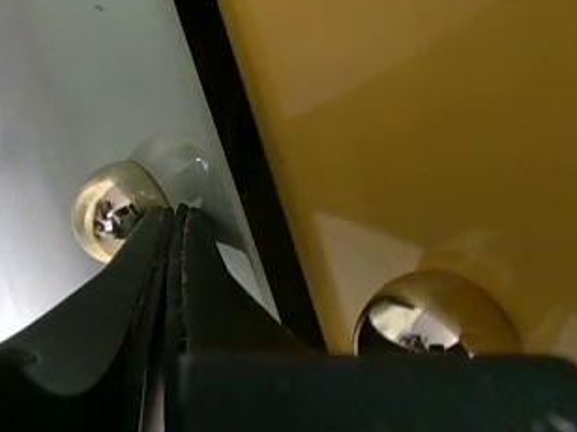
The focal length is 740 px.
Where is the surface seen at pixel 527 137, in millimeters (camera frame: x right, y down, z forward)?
(26, -9, 84)

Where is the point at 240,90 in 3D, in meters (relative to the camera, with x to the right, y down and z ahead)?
(-0.008, -0.022, 0.124)

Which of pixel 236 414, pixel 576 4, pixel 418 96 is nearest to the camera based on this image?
pixel 236 414

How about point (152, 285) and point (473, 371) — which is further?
point (152, 285)

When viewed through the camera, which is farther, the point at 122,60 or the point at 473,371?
the point at 122,60

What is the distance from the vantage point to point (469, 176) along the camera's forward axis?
0.308ft

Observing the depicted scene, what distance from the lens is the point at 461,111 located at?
0.291ft

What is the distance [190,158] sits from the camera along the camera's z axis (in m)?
0.142

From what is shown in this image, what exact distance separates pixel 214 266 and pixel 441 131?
3.8 centimetres

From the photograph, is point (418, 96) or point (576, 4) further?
point (418, 96)

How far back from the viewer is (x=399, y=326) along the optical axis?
0.107 meters

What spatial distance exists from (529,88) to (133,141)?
94mm

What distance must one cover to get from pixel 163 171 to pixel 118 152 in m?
0.016

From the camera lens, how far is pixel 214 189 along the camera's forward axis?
5.54 inches

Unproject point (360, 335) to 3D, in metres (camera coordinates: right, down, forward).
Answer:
(0.010, 0.018, 0.113)

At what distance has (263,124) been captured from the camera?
0.402ft

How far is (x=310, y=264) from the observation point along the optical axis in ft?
0.446

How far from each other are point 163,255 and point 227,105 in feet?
0.097

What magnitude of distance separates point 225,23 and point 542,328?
6.4 cm

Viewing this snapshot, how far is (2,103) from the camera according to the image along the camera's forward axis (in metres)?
0.192

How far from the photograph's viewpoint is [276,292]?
0.472ft

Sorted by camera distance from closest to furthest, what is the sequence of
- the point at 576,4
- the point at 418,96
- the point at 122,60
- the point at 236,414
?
the point at 236,414 → the point at 576,4 → the point at 418,96 → the point at 122,60

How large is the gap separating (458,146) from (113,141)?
0.298 ft
